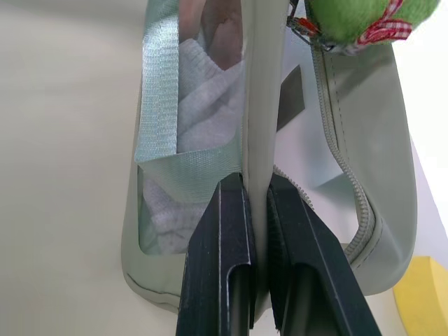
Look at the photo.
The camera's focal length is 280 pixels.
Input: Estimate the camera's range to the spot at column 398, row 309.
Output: 33.6 centimetres.
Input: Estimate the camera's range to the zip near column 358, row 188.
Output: 11.5 centimetres.
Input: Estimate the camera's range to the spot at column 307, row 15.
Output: 12.0 centimetres.
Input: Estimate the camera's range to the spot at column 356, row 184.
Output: 11.6 centimetres.
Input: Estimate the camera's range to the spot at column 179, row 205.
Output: 14.3 centimetres.
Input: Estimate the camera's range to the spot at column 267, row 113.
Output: 7.7 centimetres.
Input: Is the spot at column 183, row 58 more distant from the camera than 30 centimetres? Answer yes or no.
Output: No.
